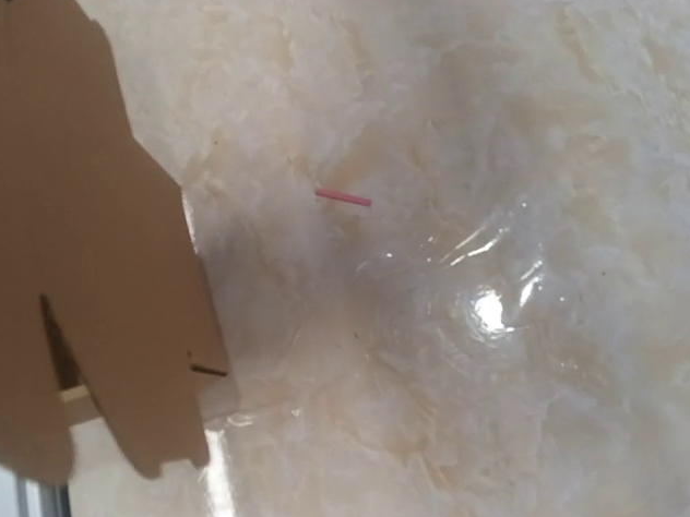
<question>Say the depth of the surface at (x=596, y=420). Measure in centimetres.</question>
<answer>approx. 26.9 centimetres</answer>
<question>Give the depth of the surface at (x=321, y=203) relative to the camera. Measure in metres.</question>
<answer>approx. 0.334 metres</answer>
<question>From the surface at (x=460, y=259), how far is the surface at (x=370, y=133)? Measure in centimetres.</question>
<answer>approx. 9.9 centimetres</answer>
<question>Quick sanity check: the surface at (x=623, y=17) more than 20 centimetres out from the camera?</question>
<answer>yep</answer>
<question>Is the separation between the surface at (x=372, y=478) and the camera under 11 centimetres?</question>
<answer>nope</answer>
